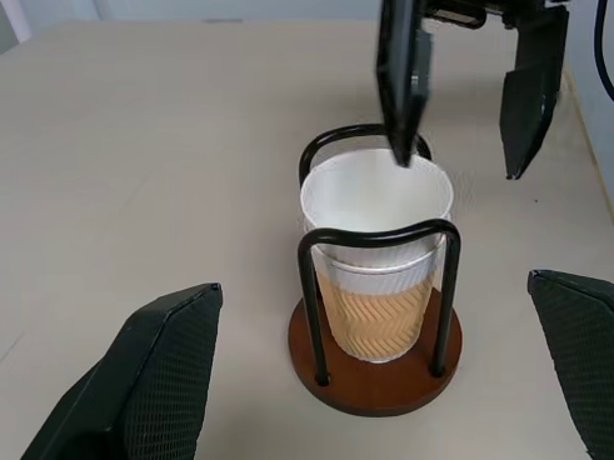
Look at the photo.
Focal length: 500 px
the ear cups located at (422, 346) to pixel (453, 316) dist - Not in the image
the nested cups located at (377, 269) range from camera - 21.5cm
pixel (393, 94) range from camera - 18.8cm
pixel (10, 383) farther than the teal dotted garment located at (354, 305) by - Teal dotted garment not visible
